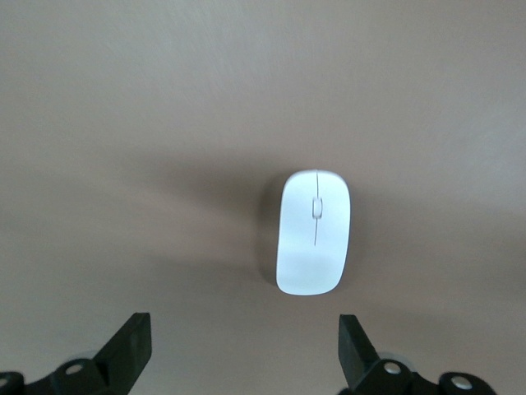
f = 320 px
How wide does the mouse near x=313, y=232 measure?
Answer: 5.9 centimetres
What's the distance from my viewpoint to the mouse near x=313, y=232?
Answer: 26.1 centimetres
